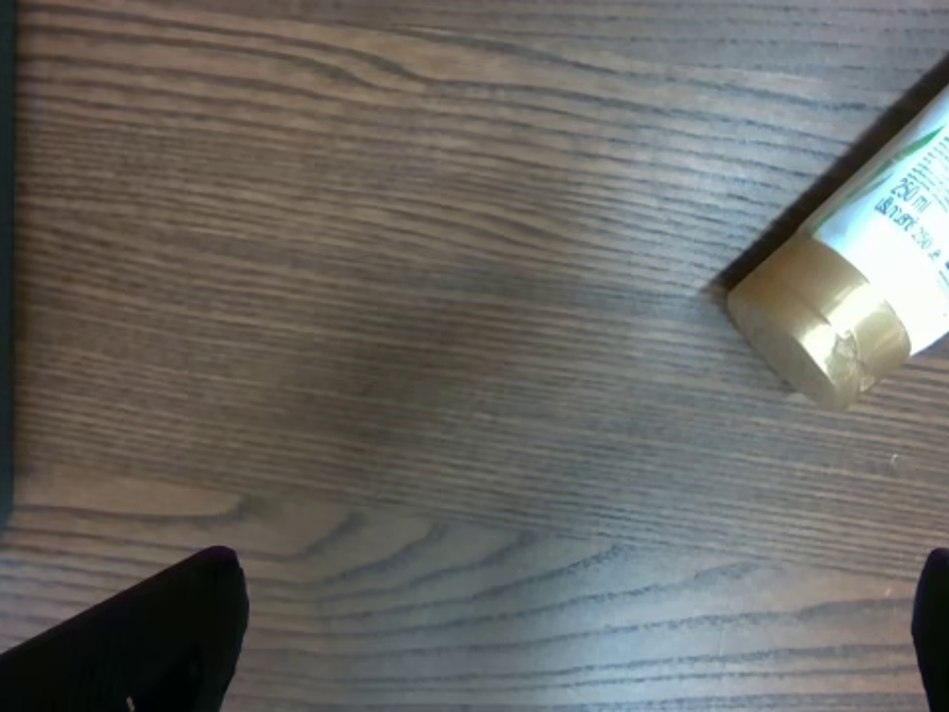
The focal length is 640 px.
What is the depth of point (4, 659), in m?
0.067
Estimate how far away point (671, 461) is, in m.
0.226
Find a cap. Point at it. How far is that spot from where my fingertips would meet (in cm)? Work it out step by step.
Where the fingertips would meet: pixel (564, 585), depth ≈ 9.5 cm
Cap: pixel (815, 317), depth ≈ 17.1 cm
Ahead = object depth - fingertip depth = 17.1 - 9.5 = 7.6 cm
Right of the fingertips ≈ 6.6 cm
Down from the fingertips ≈ -4.5 cm
Distance = √(ahead² + right² + down²) = √(7.6² + 6.6² + (-4.5)²) = 11.0 cm
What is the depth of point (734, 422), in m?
0.223
